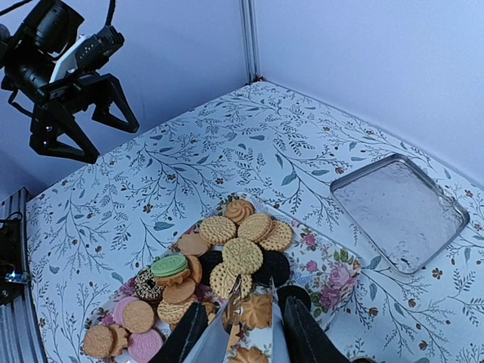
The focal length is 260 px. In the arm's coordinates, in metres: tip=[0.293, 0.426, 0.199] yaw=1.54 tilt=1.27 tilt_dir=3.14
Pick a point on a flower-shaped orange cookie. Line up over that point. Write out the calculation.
Flower-shaped orange cookie: at (259, 310)
Where the gripper would land: below the image
Error right in the image ≈ -0.003 m
Error up in the image ≈ 0.056 m
Image right, in the arm's axes = (cos(yaw), sin(yaw)) = (cos(1.54), sin(1.54)) = (0.031, 1.000)
Image up, in the arm's axes = (-sin(yaw), cos(yaw)) = (-1.000, 0.031)
Move = error right × image right + error up × image up = -0.003 × (0.031, 1.000) + 0.056 × (-1.000, 0.031) = (-0.056, -0.001) m
Target = tip + move = (0.293, 0.426) + (-0.056, -0.001) = (0.237, 0.425) m
Distance to move = √((-0.056)² + (-0.001)²) = 0.056 m
Lined up before moving (within 0.02 m)? 0.056 ≥ 0.02, so no
